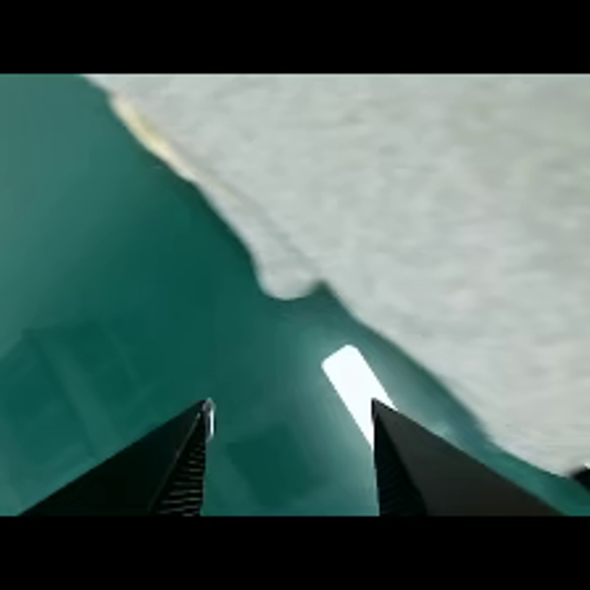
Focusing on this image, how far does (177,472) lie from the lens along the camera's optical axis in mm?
132

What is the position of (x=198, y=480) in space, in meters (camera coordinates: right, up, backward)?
(-0.014, -0.039, -0.152)

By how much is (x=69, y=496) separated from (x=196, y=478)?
1.74 inches

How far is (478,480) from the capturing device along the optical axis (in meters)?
0.12

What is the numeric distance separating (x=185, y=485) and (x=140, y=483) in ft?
0.09

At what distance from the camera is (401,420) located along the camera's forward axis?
15.2cm

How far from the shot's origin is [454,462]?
0.13 metres

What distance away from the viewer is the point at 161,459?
0.418 ft

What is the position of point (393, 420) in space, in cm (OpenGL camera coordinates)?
(3.5, -2.3, -15.2)

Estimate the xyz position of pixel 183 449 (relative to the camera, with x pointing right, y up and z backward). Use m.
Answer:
(-0.016, -0.027, -0.135)

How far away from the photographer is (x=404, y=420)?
0.15 meters

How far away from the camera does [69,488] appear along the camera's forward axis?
11.4 centimetres

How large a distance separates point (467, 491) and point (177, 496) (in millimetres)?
61

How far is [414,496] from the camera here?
0.13m

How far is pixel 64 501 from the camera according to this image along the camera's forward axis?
108 millimetres

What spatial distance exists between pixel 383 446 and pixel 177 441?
5.4 cm
